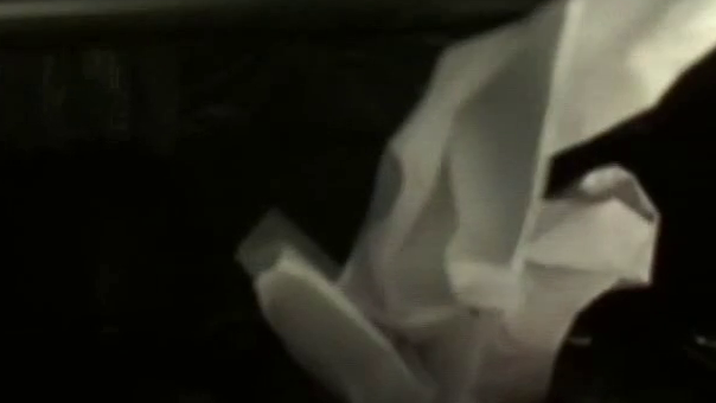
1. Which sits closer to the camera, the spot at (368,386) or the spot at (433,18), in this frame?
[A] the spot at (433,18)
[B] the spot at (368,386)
[A]
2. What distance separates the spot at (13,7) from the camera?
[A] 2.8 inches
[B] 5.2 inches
[A]
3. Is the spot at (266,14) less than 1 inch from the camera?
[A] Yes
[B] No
[B]
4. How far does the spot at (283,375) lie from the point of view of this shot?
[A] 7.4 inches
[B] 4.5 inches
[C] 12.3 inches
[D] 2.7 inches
[B]
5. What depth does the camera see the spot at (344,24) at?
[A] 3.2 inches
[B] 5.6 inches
[A]
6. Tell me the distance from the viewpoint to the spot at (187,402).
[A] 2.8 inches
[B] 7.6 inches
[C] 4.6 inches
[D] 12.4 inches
[C]
